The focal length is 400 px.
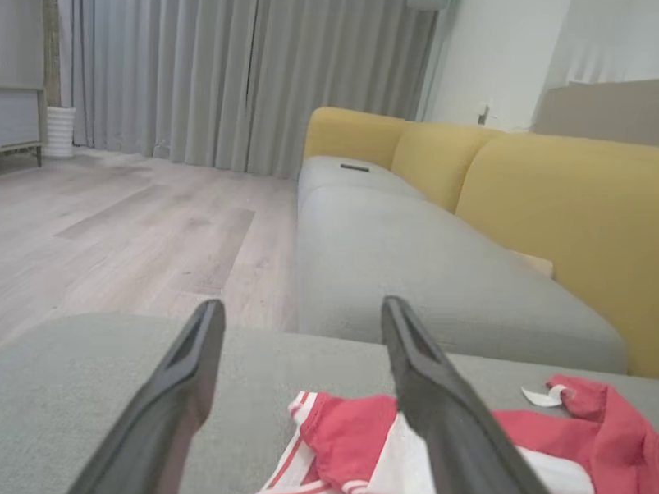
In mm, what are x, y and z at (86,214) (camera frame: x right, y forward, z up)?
(-1140, 1810, 155)

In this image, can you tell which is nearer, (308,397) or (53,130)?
(308,397)

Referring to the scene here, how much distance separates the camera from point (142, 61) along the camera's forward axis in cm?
334.6

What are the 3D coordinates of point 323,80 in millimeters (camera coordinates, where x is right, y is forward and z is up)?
(-54, 3538, 1419)

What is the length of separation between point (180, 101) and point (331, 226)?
298.1 centimetres

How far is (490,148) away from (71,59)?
347.2 centimetres

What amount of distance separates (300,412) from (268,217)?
2085 millimetres

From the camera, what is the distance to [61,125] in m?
2.736

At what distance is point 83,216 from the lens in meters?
1.779

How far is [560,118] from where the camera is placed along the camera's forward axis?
1693 mm

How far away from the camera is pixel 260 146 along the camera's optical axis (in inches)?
143.67

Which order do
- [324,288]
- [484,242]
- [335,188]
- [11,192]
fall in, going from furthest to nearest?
[11,192], [335,188], [484,242], [324,288]

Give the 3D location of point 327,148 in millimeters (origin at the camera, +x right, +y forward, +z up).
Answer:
(-15, 2912, 698)

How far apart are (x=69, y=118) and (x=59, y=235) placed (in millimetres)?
1705

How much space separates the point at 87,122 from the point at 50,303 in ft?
9.951

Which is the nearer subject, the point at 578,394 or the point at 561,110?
the point at 578,394

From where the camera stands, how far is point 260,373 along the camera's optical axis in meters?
0.369

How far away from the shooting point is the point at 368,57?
138.50 inches

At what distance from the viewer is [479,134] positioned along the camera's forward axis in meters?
1.764

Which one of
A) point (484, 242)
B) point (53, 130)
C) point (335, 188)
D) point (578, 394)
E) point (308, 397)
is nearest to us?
point (308, 397)

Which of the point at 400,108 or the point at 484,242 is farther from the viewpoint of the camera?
the point at 400,108

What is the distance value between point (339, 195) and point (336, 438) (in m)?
1.168

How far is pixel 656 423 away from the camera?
410 mm
